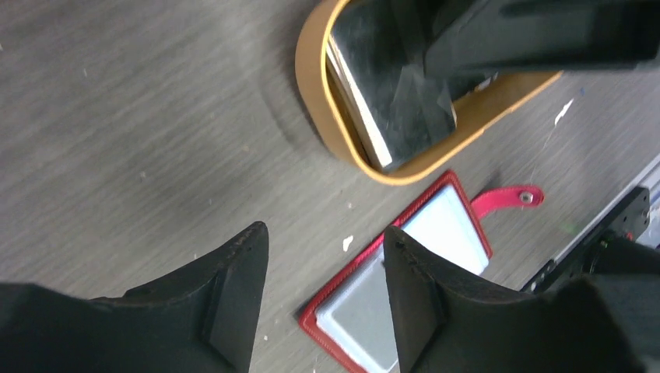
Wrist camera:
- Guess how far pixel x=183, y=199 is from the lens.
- ~17.4 centimeters.
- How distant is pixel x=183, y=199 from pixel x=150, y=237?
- ~2.6 centimeters.
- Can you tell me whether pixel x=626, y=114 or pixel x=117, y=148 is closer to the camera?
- Pixel x=117, y=148.
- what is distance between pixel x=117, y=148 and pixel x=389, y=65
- ~13.7 centimeters.
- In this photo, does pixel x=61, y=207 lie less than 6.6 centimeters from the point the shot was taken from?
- No.
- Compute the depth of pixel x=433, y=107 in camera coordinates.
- ~18.8 centimeters.
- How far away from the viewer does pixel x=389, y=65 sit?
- ~17.1 centimeters.
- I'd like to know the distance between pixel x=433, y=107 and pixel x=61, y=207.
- ~19.2 centimeters.
